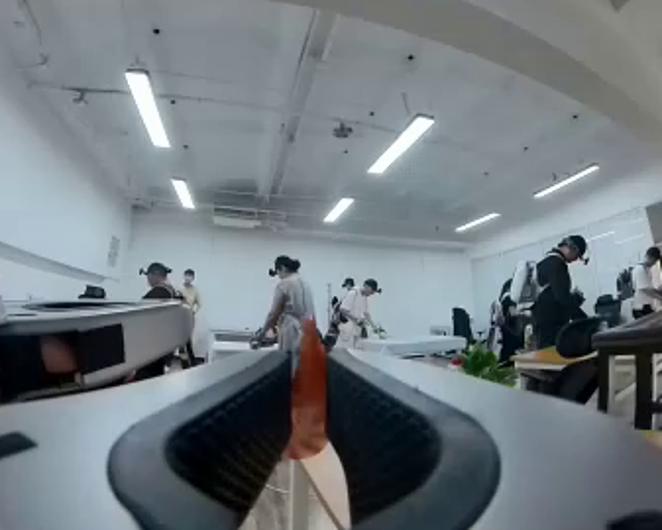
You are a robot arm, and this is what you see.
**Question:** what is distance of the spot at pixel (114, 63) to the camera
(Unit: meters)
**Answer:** About 2.236 meters from the camera.

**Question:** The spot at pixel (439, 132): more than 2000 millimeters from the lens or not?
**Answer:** Yes.

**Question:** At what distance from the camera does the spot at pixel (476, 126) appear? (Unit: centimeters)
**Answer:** It's roughly 389.2 centimeters from the lens.

